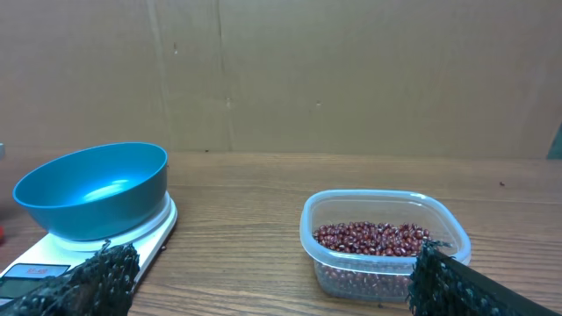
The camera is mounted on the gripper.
Of the point at column 313, row 14 and the point at column 183, row 115, the one farther from the camera is the point at column 183, row 115.
In this image, the depth of the point at column 338, row 154 is roughly 0.619 m.
The camera is separated from the point at column 147, row 45 by 0.576 m.
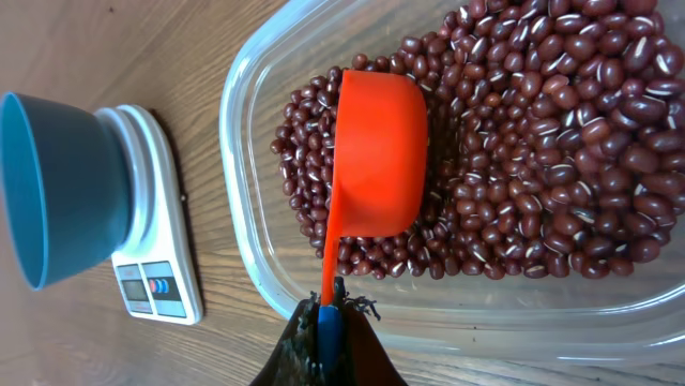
Of the point at column 299, row 121 and the point at column 526, row 266, the one farther from the camera is the point at column 299, row 121.
In this image, the depth of the point at column 162, row 160 is roughly 0.309 m.
The camera is separated from the point at column 234, row 213 by 0.147 m.
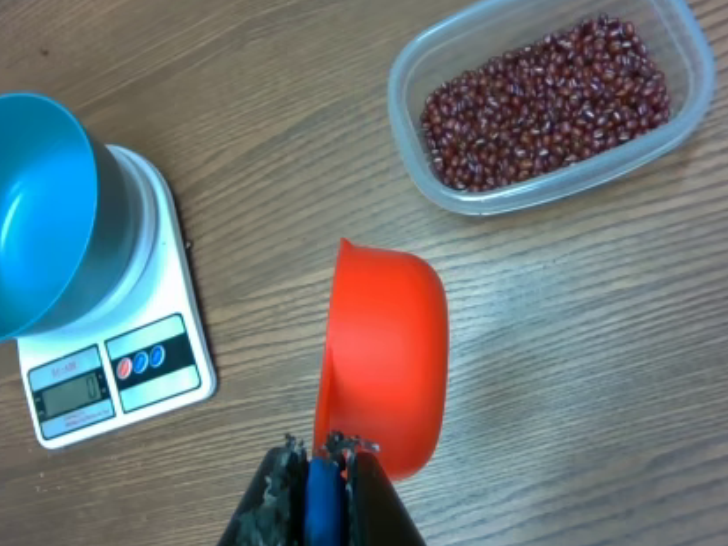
Of the point at column 677, row 111 and the point at column 201, row 511, the one farther from the camera is the point at column 201, row 511.
In this image, the depth of the point at column 175, row 372 is roughly 0.396 m.
The camera is separated from the point at column 409, row 226 by 0.388 m.
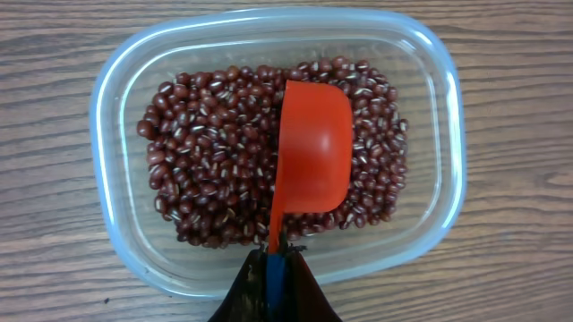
Of the point at column 431, row 232 and the point at column 412, row 271, the one farther from the camera is the point at column 412, row 271.
In this image, the depth of the point at column 47, row 48 is roughly 0.168 m.
The camera is separated from the point at column 165, row 235 by 0.184 m.
